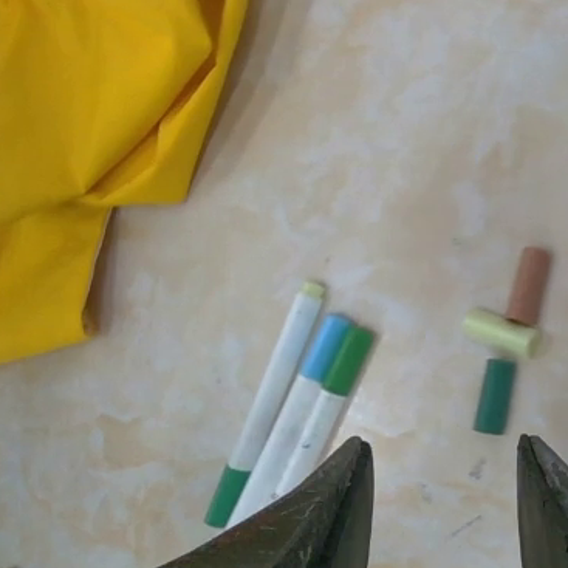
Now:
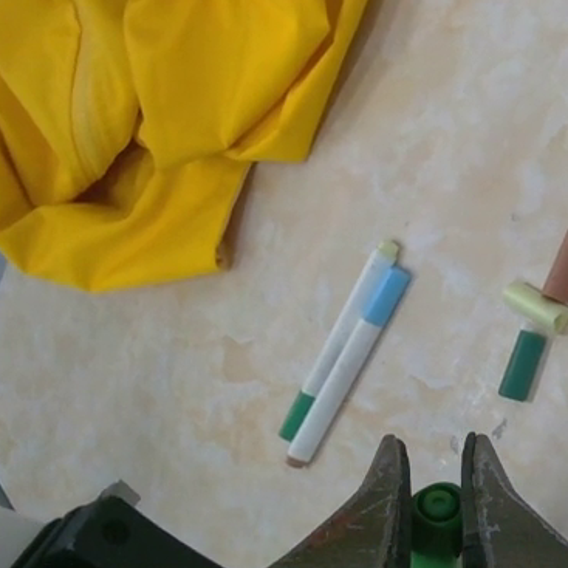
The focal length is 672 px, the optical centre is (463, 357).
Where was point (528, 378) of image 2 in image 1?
[503, 409]
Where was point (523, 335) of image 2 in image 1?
[492, 364]
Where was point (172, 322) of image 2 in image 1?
[20, 409]
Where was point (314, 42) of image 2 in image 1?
[194, 64]
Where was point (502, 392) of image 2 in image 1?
[477, 427]
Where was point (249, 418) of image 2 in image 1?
[152, 508]
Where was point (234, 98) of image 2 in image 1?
[90, 133]
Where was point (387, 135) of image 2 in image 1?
[287, 165]
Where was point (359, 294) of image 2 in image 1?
[287, 345]
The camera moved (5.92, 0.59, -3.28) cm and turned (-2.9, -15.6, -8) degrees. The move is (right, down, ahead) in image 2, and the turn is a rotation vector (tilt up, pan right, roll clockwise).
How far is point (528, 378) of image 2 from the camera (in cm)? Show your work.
In image 1: (503, 409)
Lens distortion: small
Corrected for the turn = (503, 409) rotated by (2.9, 15.6, 8) degrees = (688, 395)
Disparity in x = 688 − 528 = 160 px
Pixels from centre = 688 − 463 = 225 px
Depth = (focal length × move right − pixels from centre × move ahead) ÷ disparity = (672 × 5.92 − 225 × (-3.28)) ÷ 160 = (3978.24 − (-738)) ÷ 160 = 4716.24 ÷ 160 = 29.5 cm
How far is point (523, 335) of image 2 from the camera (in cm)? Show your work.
In image 1: (492, 364)
Lens distortion: small
Corrected for the turn = (492, 364) rotated by (2.9, 15.6, 8) degrees = (683, 347)
Disparity in x = 683 − 523 = 160 px
Pixels from centre = 683 − 463 = 220 px
Depth = (focal length × move right − pixels from centre × move ahead) ÷ disparity = (672 × 5.92 − 220 × (-3.28)) ÷ 160 = (3978.24 − (-721.6)) ÷ 160 = 4699.84 ÷ 160 = 29.4 cm
